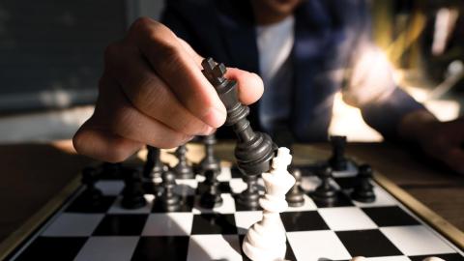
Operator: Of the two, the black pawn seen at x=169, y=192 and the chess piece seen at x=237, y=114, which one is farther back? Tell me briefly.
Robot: The black pawn sits farther back.
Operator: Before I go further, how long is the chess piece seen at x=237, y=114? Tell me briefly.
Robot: Around 2.7 inches, longest side.
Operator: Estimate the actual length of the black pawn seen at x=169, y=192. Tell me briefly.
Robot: I'd say 1.1 inches.
